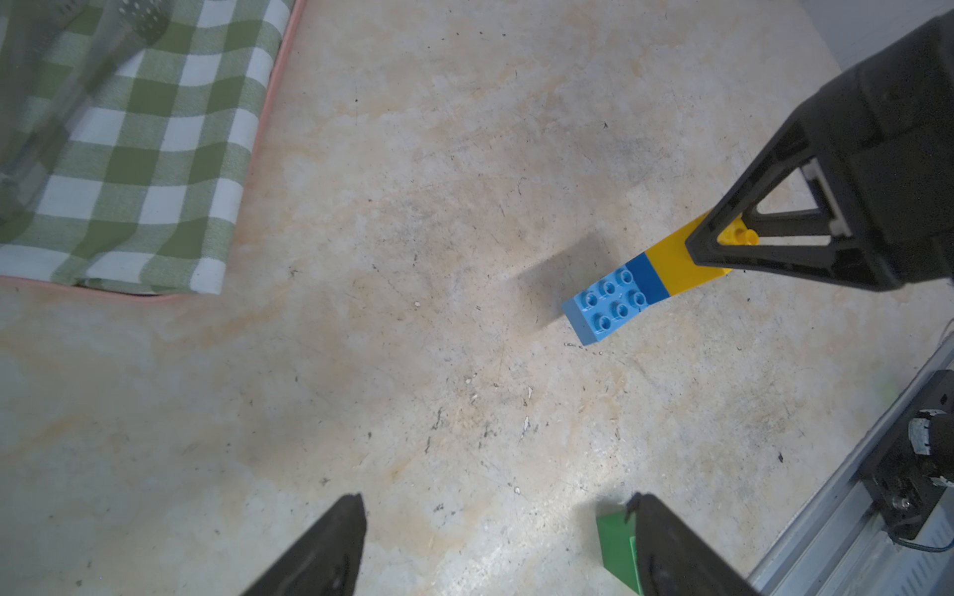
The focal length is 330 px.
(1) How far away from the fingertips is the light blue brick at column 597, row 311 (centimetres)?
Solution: about 14.6 centimetres
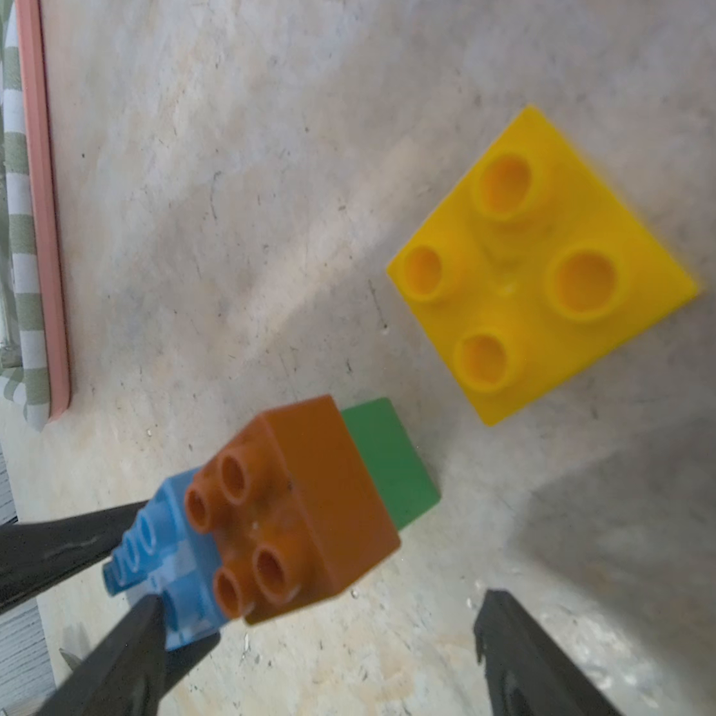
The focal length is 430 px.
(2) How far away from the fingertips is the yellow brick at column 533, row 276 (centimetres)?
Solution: about 7.6 centimetres
